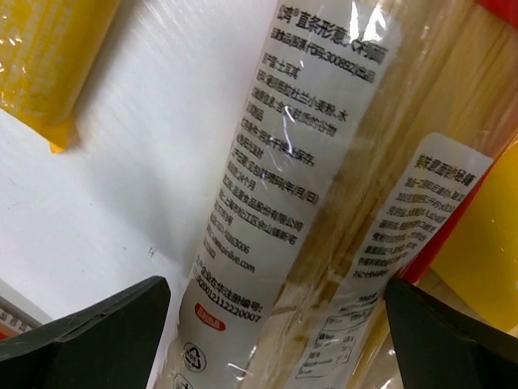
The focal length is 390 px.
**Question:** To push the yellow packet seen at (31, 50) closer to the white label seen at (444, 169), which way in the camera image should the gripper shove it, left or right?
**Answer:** right

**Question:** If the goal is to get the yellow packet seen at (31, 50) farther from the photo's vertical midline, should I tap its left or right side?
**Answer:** right

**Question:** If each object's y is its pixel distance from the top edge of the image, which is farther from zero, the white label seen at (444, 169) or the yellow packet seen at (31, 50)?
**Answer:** the white label

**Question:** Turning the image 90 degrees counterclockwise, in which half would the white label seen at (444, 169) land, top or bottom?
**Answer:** top

